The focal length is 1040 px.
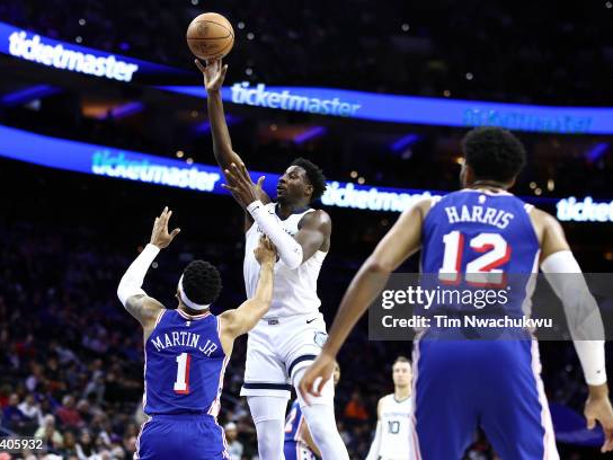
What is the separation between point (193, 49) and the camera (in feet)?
25.1

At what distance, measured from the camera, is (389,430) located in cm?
1010

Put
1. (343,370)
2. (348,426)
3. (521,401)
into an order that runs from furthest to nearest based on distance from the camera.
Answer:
(343,370) → (348,426) → (521,401)

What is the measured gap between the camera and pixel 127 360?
22.6m

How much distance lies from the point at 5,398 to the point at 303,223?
1101 centimetres

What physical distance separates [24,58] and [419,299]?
21.8 metres

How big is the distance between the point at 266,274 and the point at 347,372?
20732mm

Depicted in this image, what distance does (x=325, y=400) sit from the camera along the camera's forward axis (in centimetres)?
677

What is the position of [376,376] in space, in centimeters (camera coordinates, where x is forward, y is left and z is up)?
(2741, -185, -383)

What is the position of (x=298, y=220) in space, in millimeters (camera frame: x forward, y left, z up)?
(7211, 58, 66)

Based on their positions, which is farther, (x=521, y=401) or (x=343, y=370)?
(x=343, y=370)

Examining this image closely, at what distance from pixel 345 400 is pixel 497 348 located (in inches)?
806

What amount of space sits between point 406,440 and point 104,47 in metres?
18.1

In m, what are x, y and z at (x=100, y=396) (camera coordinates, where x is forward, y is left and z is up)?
(19.42, 3.83, -3.09)

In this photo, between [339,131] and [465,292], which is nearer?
[465,292]

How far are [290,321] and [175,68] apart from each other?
67.7 ft

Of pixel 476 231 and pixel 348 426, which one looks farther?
pixel 348 426

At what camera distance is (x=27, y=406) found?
54.0ft

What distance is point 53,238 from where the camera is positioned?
28.3 meters

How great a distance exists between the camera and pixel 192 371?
20.0ft

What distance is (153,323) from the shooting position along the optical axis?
20.4 feet

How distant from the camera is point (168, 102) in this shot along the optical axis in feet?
101

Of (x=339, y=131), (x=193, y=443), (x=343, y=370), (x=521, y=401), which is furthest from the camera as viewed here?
(x=339, y=131)
